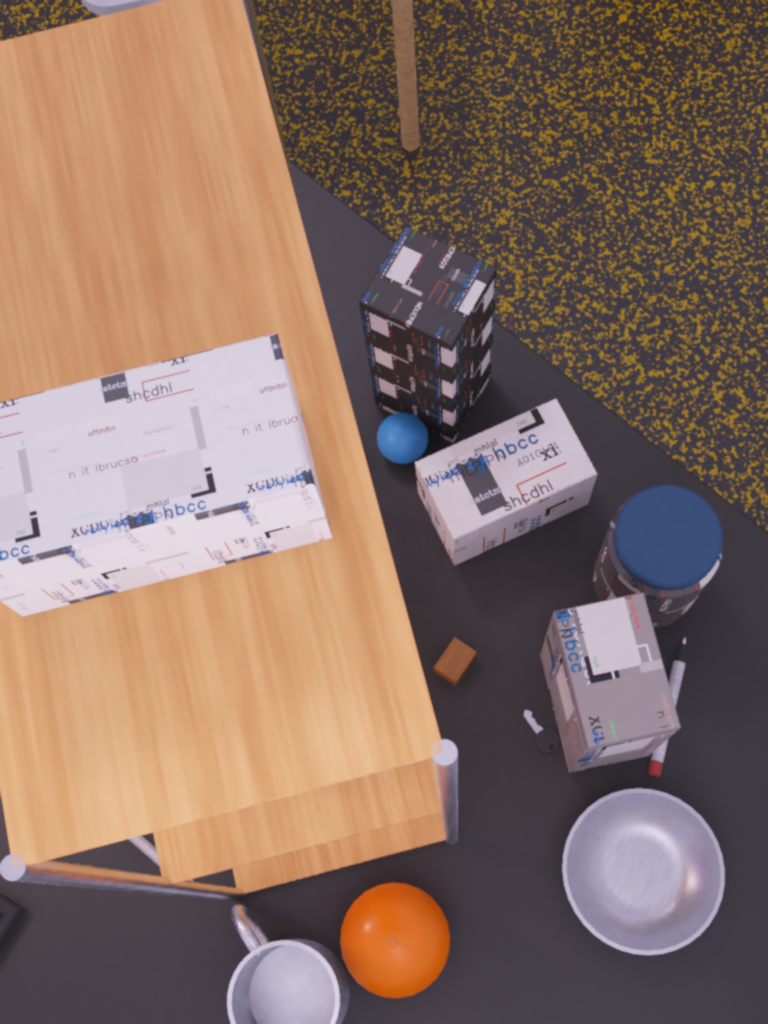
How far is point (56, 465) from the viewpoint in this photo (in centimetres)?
47.0

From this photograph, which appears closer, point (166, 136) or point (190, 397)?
point (190, 397)

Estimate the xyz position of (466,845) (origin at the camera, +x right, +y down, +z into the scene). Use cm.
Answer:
(6.4, 25.9, 100.5)

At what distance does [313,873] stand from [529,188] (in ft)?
4.333

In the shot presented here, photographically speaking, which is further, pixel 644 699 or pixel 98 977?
pixel 98 977

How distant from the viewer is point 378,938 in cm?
91.9

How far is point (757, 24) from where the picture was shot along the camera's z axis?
6.861ft

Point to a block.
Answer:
[455, 661]

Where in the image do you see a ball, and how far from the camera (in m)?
[402,438], 1.066 m

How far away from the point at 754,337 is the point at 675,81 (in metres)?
0.458

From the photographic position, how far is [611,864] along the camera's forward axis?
0.991m

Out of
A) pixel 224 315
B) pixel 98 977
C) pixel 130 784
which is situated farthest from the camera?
pixel 98 977

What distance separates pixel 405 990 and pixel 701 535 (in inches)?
15.28

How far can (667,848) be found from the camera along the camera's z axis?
0.993 m

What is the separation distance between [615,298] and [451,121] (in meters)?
0.401

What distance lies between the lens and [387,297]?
93.3 cm

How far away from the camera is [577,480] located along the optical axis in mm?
1008

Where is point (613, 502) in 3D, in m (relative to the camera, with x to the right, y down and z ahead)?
(0.192, -0.008, 1.082)

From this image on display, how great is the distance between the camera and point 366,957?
3.015 feet
